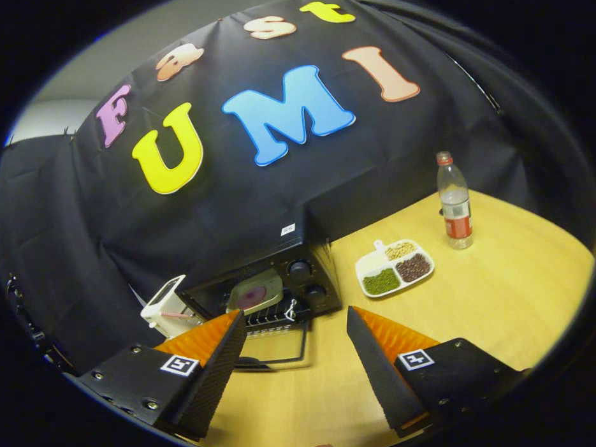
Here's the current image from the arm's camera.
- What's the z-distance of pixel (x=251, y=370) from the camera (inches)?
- From where the picture was taken, pixel (x=251, y=370) is about 11.0 inches away.
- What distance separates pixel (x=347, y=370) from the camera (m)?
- The range from the camera to pixel (x=347, y=370) is 0.230 metres.
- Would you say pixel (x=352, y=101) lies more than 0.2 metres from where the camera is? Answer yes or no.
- Yes.
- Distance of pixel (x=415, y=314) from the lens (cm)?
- The depth of pixel (x=415, y=314) is 27.0 centimetres.
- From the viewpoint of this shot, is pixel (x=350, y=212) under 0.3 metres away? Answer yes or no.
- No.
